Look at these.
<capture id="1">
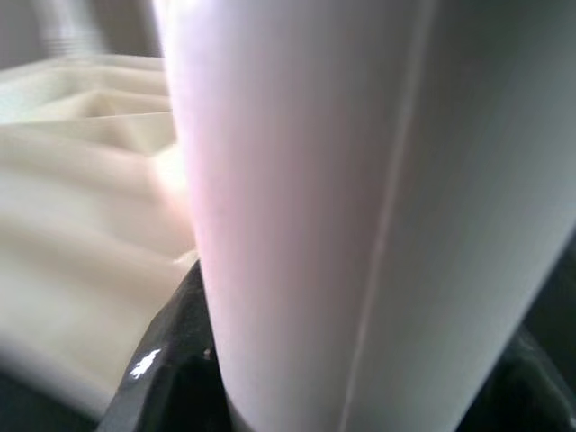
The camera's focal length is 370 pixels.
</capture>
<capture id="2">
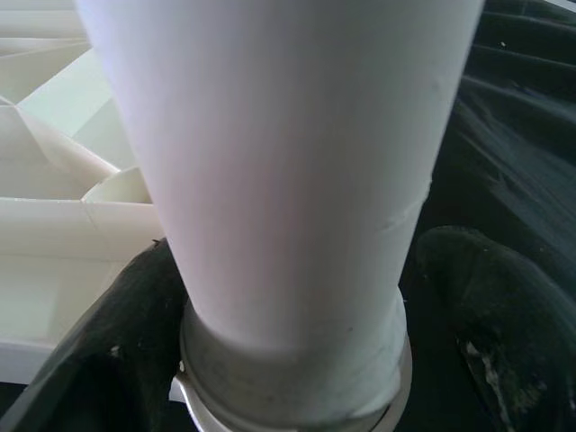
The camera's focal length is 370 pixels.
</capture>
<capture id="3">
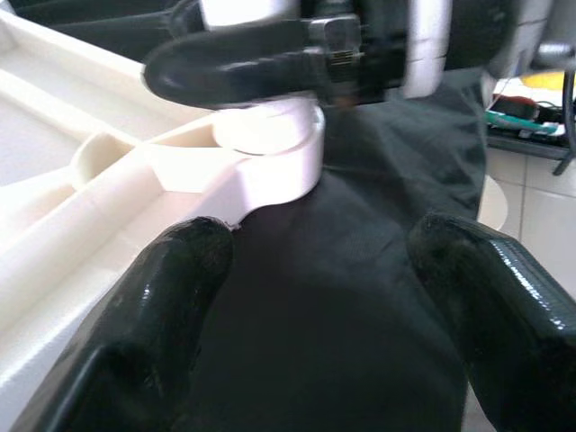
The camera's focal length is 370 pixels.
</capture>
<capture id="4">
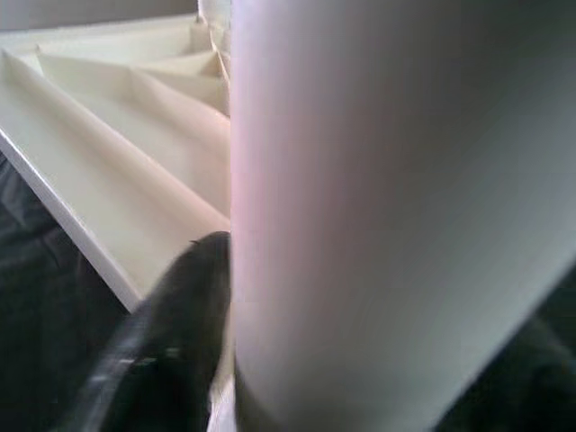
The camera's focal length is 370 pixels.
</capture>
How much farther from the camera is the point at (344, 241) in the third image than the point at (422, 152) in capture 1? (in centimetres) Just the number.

13.0

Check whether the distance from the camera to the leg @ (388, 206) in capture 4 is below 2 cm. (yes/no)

no

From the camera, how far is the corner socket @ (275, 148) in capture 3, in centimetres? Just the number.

15.5

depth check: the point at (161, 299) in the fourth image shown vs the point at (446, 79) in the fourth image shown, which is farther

point at (161, 299) in the fourth image shown

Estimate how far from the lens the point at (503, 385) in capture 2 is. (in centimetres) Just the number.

6.2

